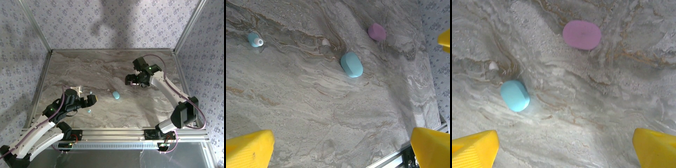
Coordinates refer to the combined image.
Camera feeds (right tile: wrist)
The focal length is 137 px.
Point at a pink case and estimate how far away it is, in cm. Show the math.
Position in the image: (581, 34)
Edge pixels: (563, 29), (600, 39)
Size in the image = √((600 - 563)² + (39 - 29)²) = 38 px
Actual size ≈ 6.0 cm
Distance = focal length · actual size / size in the image = 137 · 6.0 / 38 = 21.6 cm
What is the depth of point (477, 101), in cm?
29.1
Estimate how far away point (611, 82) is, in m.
0.235
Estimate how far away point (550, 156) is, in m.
0.278
